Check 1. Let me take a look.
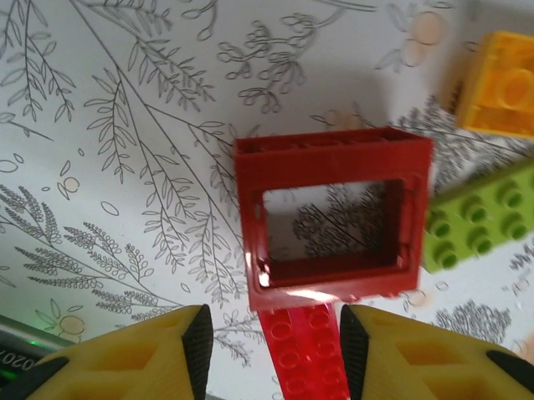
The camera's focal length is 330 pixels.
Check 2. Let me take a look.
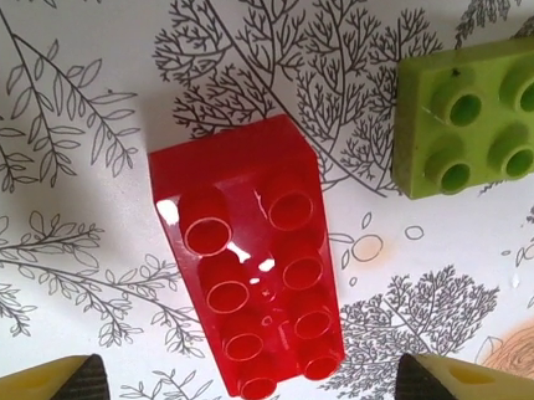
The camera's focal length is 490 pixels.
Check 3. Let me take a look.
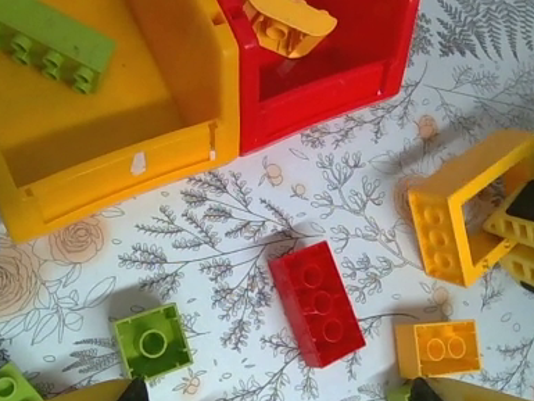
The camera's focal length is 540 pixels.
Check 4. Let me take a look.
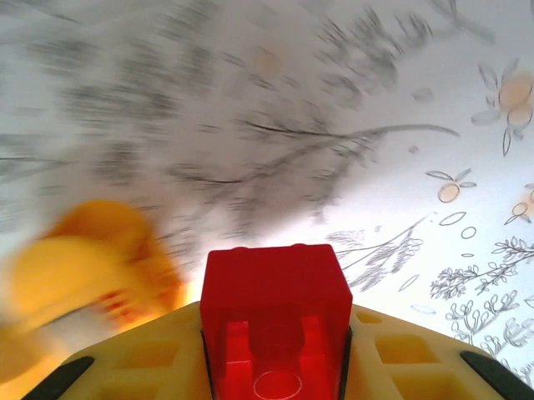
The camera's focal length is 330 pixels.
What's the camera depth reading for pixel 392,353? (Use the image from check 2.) Maybe 6.4 inches.
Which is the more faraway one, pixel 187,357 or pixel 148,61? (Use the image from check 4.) Pixel 148,61 is more distant.
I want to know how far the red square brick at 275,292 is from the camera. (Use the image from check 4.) About 3.1 inches.
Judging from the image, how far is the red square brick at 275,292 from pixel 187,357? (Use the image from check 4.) Estimated: 1.0 inches.
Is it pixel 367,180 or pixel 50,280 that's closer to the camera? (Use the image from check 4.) It's pixel 50,280.
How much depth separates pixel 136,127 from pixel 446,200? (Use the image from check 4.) by 0.8 inches
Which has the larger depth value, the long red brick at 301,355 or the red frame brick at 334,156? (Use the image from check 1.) Looks like the long red brick.
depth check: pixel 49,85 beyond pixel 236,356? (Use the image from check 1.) no
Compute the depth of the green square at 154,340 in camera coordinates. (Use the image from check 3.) 10.4 inches or so.
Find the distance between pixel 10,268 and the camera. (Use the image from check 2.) About 4.3 inches.
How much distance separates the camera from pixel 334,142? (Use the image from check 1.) Roughly 4.6 inches from the viewpoint.
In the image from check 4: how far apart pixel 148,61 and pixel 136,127 Approximately 0.9 inches.
